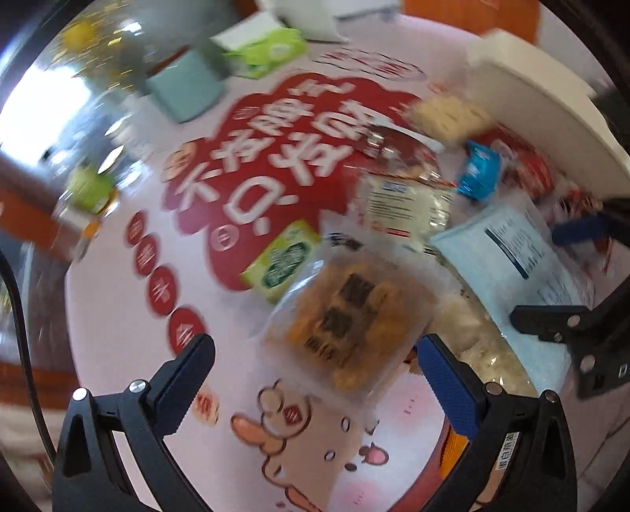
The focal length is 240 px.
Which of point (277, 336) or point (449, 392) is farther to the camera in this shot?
point (277, 336)

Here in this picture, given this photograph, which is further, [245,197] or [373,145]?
[245,197]

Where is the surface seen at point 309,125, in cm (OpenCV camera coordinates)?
(-0.5, -16.8, 25.3)

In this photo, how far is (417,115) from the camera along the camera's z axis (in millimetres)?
194

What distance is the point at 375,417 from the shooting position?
0.490 ft

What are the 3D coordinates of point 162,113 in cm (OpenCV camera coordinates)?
(-26.3, -26.8, 29.9)

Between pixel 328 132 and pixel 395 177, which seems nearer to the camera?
pixel 395 177

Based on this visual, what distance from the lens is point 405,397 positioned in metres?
0.149

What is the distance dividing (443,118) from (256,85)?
0.314 meters

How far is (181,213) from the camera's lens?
261mm

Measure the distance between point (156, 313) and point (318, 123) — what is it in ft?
0.943

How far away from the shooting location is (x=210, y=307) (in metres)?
0.211

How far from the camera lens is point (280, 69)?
0.328 m

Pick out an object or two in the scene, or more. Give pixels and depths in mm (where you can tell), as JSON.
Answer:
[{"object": "green tissue box", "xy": [268, 51]}, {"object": "teal canister", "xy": [185, 87], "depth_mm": 276}]

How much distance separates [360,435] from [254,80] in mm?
523

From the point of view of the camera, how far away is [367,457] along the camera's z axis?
0.139m

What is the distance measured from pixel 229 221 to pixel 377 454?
25.1 centimetres

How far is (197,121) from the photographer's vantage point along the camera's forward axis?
0.332 m
